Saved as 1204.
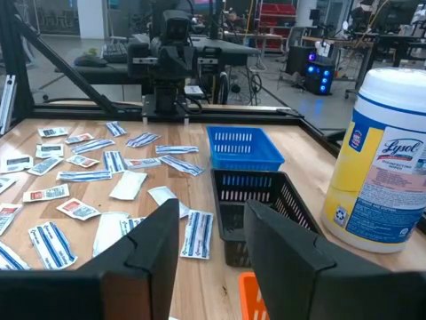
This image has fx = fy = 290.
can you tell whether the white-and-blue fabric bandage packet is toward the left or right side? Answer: Left
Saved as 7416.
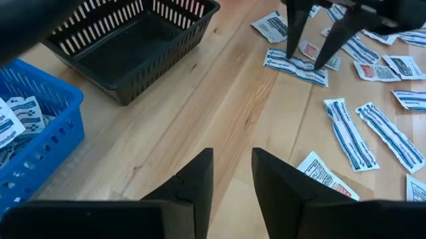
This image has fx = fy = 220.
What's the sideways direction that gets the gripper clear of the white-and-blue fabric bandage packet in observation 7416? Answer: Left
